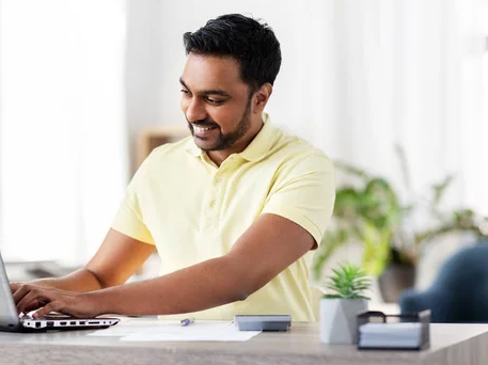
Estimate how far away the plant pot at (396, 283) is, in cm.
610.9
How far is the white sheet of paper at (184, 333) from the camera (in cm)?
196.8
